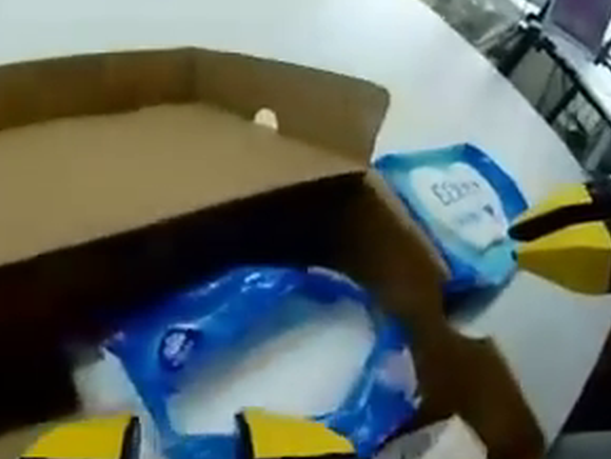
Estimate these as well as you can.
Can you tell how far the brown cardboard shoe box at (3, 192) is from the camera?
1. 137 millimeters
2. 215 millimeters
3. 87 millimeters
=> 1.
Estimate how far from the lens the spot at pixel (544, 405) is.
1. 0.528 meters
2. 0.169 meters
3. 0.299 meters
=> 3.
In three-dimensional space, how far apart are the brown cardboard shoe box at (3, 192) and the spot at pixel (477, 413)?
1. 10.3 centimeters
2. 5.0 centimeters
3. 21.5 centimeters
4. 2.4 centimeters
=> 3.
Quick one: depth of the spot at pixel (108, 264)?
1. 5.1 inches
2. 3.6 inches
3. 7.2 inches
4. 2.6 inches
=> 1.
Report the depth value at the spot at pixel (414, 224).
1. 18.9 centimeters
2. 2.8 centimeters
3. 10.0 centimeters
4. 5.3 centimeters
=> 1.
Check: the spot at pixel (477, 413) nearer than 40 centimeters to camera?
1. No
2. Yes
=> 2.
